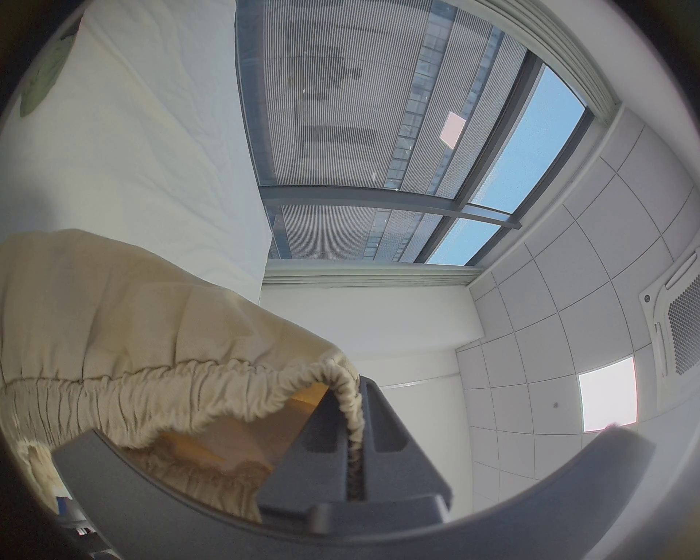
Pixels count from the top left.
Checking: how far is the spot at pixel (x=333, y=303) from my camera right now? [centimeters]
212.9 cm.

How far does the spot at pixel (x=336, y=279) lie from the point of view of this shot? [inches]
78.8 in.

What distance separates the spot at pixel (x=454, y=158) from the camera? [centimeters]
113.4 cm.

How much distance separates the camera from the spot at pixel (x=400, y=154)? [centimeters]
113.4 cm.

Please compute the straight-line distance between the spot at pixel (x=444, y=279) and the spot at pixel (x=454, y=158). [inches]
57.3 in.

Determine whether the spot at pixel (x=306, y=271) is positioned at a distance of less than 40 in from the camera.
No.

